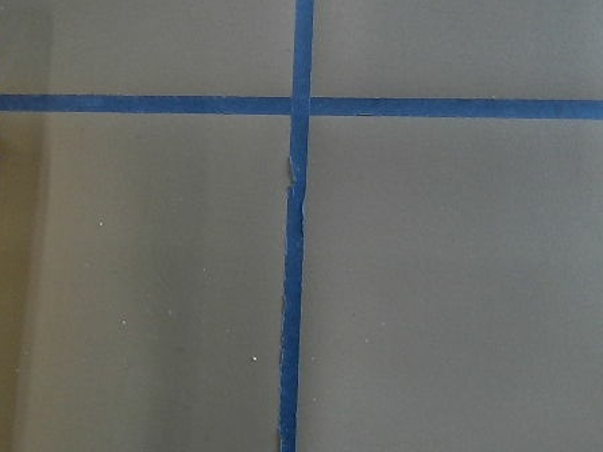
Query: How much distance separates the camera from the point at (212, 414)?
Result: ~352mm
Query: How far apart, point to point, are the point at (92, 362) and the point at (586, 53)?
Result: ~322mm
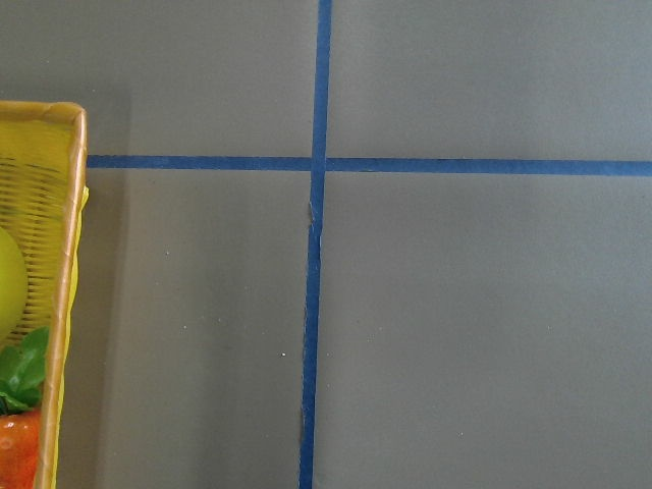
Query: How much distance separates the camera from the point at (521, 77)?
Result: ~336mm
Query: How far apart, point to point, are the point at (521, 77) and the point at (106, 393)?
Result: ~386mm
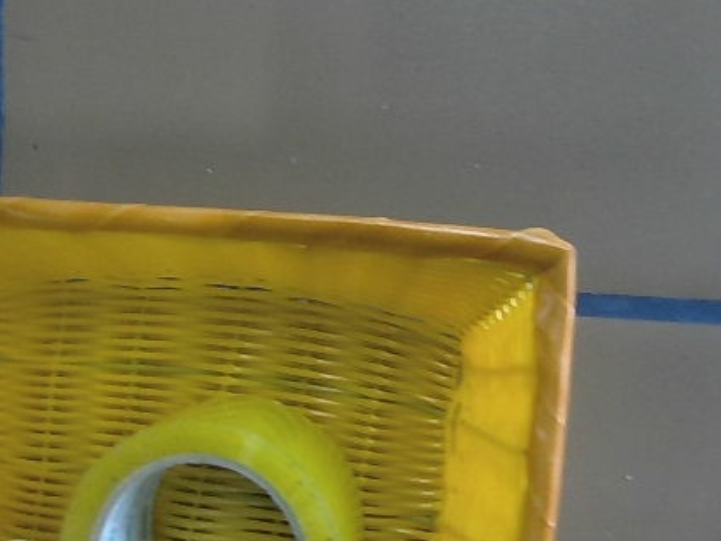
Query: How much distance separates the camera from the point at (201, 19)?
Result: ~359mm
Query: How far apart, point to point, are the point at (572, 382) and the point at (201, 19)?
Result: ~229mm
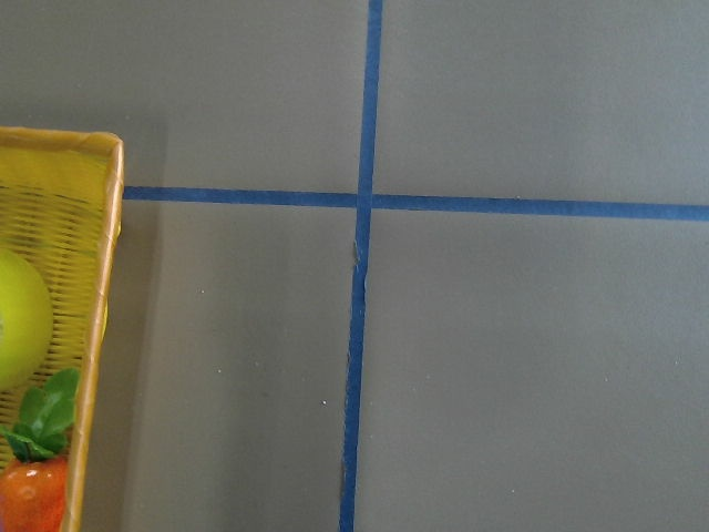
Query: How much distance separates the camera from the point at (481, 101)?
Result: ~356mm
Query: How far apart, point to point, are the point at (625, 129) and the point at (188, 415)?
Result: ~361mm
